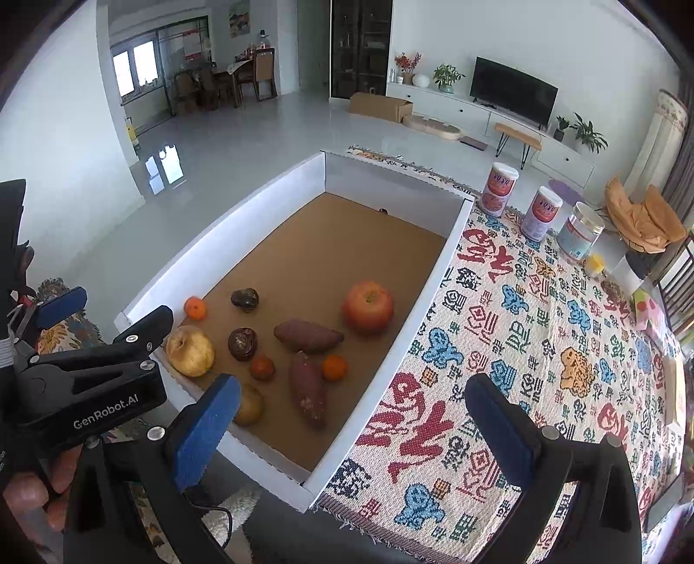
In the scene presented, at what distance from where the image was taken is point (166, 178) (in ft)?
5.717

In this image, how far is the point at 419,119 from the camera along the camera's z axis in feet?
7.607

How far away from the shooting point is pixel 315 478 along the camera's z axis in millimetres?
179

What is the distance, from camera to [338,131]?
215.9 centimetres

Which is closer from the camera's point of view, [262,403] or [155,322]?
[155,322]

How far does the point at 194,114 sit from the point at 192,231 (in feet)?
11.917

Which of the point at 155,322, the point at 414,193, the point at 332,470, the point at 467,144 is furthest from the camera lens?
the point at 467,144

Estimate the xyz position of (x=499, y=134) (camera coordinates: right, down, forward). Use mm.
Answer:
(1521, -1677, 2039)

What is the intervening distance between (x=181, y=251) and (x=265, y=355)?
0.622 ft

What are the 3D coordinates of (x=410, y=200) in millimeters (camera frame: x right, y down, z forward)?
(110, -184, 468)

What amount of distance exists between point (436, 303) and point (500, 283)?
146mm

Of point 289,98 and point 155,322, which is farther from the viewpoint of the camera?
point 289,98

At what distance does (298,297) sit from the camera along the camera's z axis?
397mm

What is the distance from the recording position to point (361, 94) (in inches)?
92.40

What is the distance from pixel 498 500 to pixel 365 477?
18.1 centimetres

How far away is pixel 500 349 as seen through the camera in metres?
0.357

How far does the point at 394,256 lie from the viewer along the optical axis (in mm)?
453
